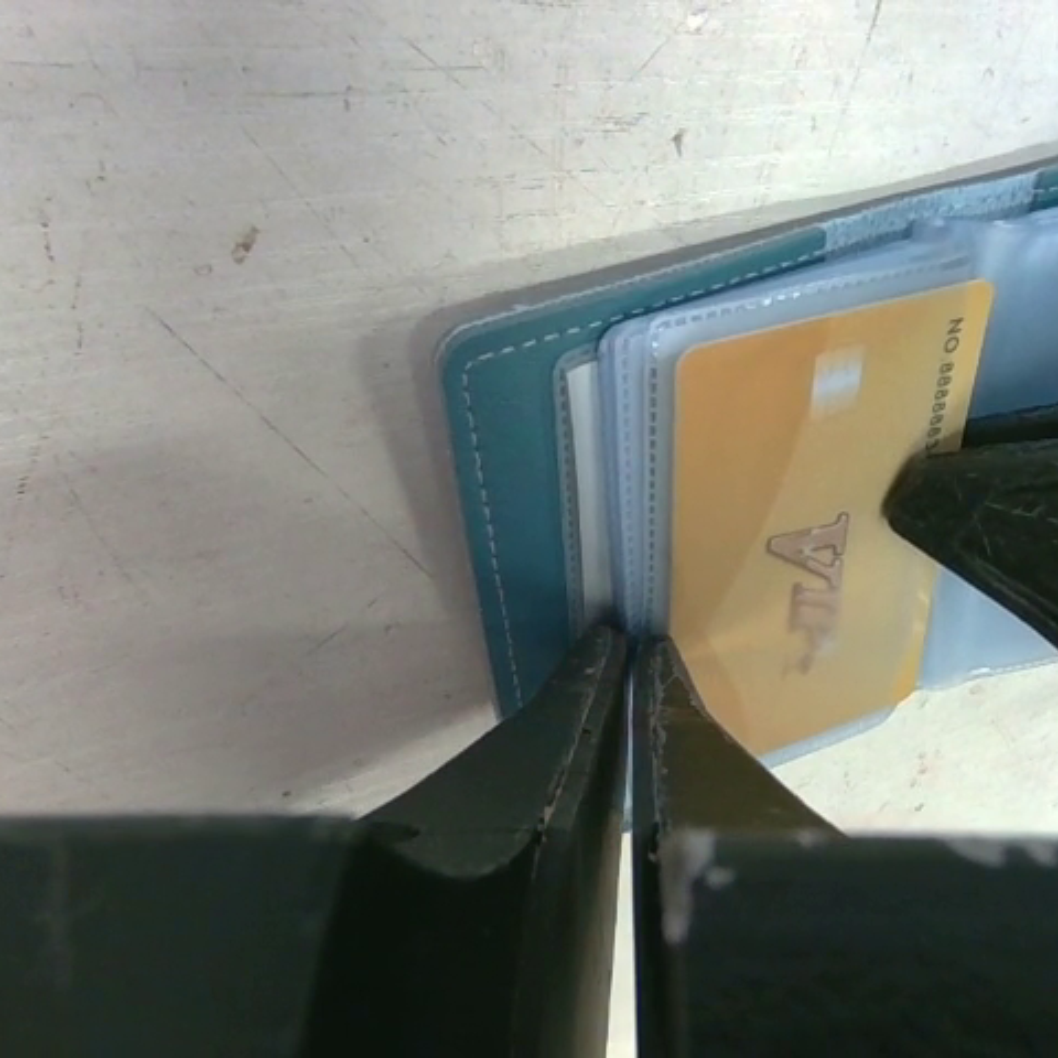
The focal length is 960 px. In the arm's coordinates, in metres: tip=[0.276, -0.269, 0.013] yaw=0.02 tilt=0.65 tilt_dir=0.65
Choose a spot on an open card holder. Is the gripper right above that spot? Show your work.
Open card holder: pixel (497, 486)
Spot straight below the gripper: (607, 625)
Offset right in the picture ≈ -0.017 m
Offset up in the picture ≈ 0.031 m
Picture right, in the arm's axes = (cos(yaw), sin(yaw)) = (cos(0.02), sin(0.02)) = (1.000, 0.020)
Picture up, in the arm's axes = (-sin(yaw), cos(yaw)) = (-0.020, 1.000)
Move = offset right * picture right + offset up * picture up = -0.017 * (1.000, 0.020) + 0.031 * (-0.020, 1.000) = (-0.018, 0.031) m
Target = tip + move = (0.276, -0.269) + (-0.018, 0.031) = (0.258, -0.238) m
Length of the move = sqrt((-0.018)^2 + 0.031^2) = 0.036 m
Lined up (within 0.02 m)? 0.036 >= 0.02, so no
